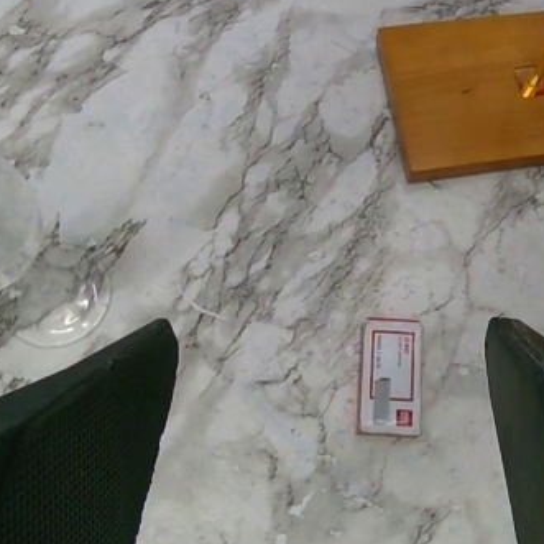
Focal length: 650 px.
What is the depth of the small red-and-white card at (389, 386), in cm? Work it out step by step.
True span ≈ 6.9 cm
Endpoints: (389, 433), (391, 319)
Apparent span = √((391 - 389)² + (433 - 319)²) = 114 px
Depth = focal length · true span / apparent span = 650 · 6.9 / 114 = 39.3 cm
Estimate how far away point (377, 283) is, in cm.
42.8
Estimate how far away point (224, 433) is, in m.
0.389
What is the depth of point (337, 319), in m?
0.418
